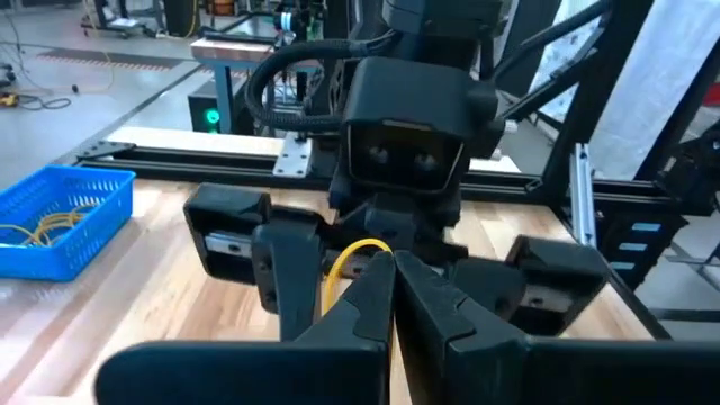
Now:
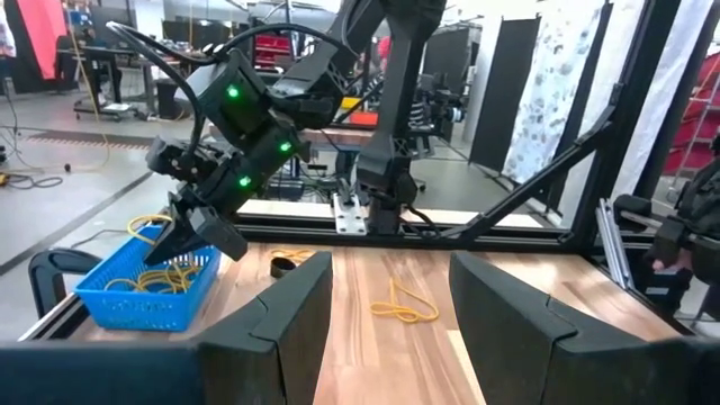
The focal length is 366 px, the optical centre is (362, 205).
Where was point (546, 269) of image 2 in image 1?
[503, 222]
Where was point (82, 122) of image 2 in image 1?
[90, 39]
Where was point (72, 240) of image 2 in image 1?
hidden
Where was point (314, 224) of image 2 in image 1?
[251, 163]
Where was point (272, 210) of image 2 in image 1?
[214, 146]
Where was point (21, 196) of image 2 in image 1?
[31, 117]
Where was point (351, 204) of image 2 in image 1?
[304, 140]
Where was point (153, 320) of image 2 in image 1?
[30, 270]
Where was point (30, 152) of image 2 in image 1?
[38, 71]
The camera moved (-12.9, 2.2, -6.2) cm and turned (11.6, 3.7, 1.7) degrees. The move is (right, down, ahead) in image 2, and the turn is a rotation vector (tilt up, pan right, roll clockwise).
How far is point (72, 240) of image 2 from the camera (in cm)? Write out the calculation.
In image 1: hidden, so can't triangulate
Depth by eye ≈ 215.1 cm
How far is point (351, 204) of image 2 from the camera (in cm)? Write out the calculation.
In image 1: (304, 140)
Lens distortion: small
With the camera's turn undone = (304, 140) rotated by (-11.6, -3.7, -1.7) degrees = (280, 217)
Disparity in x = 280 − 351 = -71 px
Pixels from centre = 280 − 362 = -82 px
Depth = (focal length × move right − pixels from centre × move ahead) / disparity = (366 × (-12.9) − (-82) × (-6.2)) / (-71) = (-4721.4 − 508.4) / (-71) = -5229.8 / (-71) = 73.7 cm
